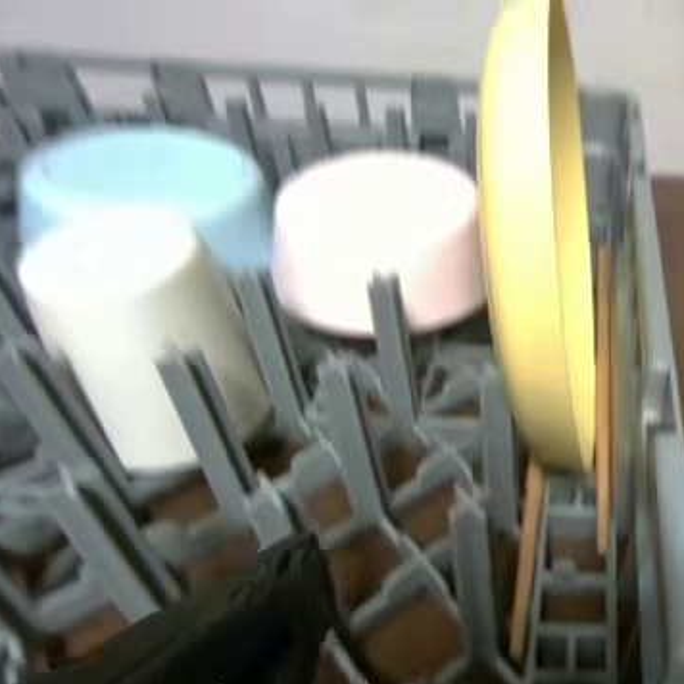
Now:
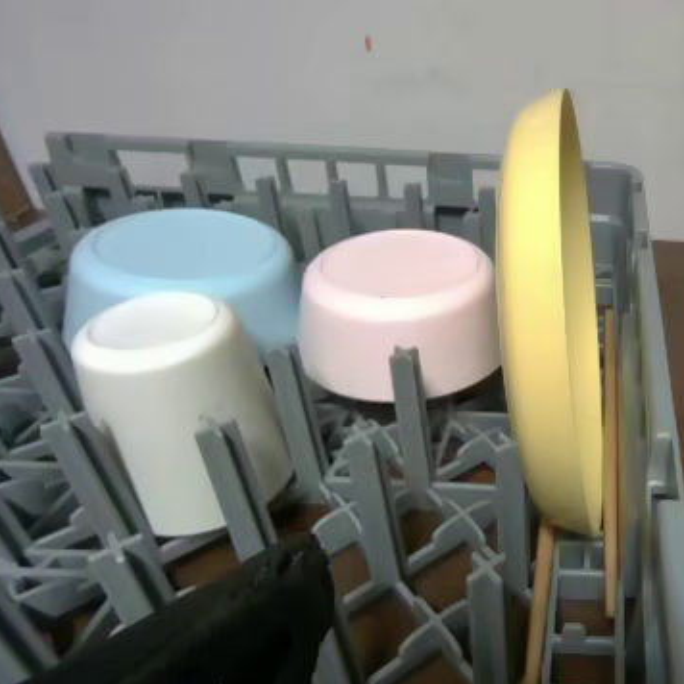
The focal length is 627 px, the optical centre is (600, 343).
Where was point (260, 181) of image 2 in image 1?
[231, 104]
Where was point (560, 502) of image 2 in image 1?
[549, 438]
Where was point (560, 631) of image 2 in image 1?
[550, 567]
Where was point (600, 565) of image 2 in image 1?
[592, 502]
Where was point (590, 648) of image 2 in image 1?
[581, 588]
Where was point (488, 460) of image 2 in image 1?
[475, 394]
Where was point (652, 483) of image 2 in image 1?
[647, 417]
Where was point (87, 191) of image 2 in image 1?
[44, 112]
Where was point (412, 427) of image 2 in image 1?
[393, 358]
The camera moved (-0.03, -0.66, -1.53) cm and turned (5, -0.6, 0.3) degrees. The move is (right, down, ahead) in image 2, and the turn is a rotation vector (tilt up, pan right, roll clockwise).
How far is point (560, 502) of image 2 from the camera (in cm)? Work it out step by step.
Same point in image 1: (549, 438)
Lens distortion: small
Corrected for the turn = (549, 438) rotated by (-5, 0.6, -0.3) degrees = (555, 495)
Shift in y = 495 - 502 = -7 px, too small to triangulate
Estimated depth ≈ 21.3 cm
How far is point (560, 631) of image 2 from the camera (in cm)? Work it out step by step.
Same point in image 1: (550, 567)
Lens distortion: small
Corrected for the turn = (550, 567) rotated by (-5, 0.6, -0.3) degrees = (556, 631)
Shift in x = 556 - 560 = -4 px, too small to triangulate
Estimated depth ≈ 25.3 cm
